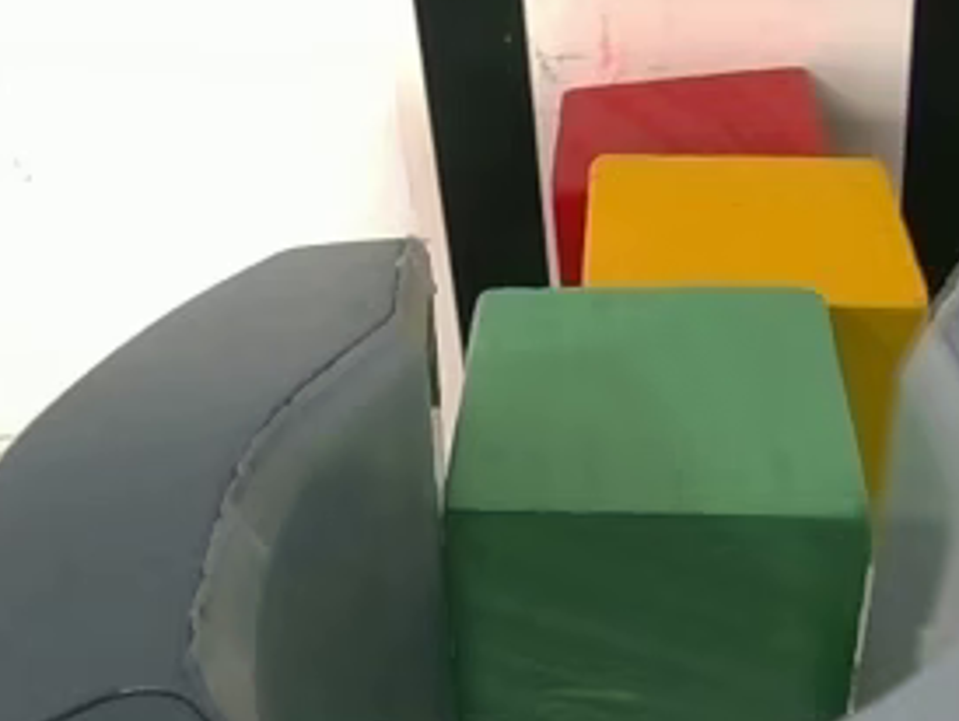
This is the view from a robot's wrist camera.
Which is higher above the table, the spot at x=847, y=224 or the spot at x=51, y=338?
spot at x=847, y=224
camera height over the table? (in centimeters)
21.9
